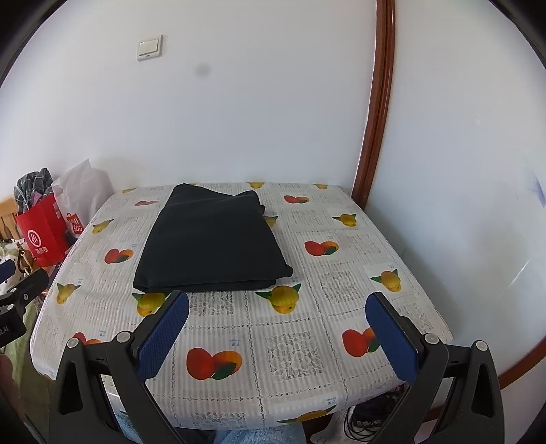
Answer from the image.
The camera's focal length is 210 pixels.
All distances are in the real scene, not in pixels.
As the crow flies, point (192, 337) to point (445, 204) is 66.6cm.
As the crow flies, point (349, 119) to point (207, 180) is 58.4cm.
As the crow flies, point (323, 225) to point (321, 298) is 24.6cm.
Looking through the camera, point (349, 119) is about 68.4cm away.
Looking through the camera, point (323, 225) is about 57.0cm away.
The scene depth at point (445, 204) is 44.3cm.
Looking through the camera, point (192, 337) is about 27.8cm away.
Comparing point (207, 180) with point (321, 298), the object at greater depth is point (207, 180).
